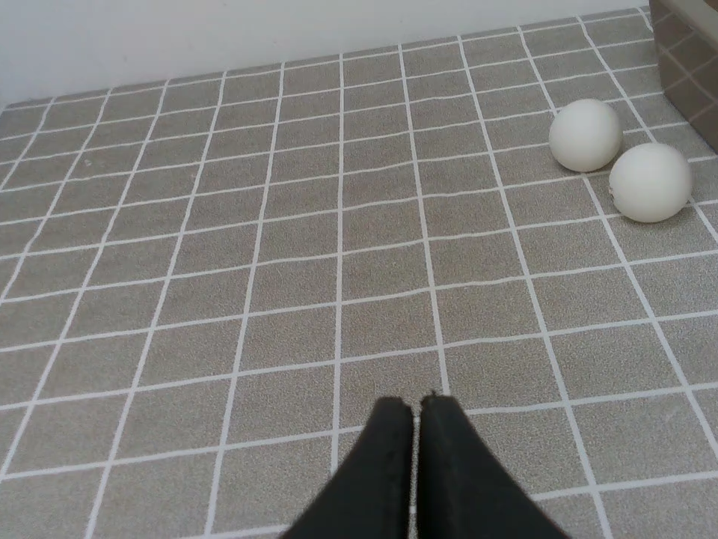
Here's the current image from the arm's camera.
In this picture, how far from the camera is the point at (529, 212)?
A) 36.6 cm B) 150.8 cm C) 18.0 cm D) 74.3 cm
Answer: A
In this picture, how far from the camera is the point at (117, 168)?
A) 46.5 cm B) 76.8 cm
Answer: A
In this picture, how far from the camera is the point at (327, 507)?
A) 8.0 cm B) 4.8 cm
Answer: A
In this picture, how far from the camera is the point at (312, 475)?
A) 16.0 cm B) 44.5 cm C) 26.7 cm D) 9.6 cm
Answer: C
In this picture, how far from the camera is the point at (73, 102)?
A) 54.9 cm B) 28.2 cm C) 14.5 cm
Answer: A
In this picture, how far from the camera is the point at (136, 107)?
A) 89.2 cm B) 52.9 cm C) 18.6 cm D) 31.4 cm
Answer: B
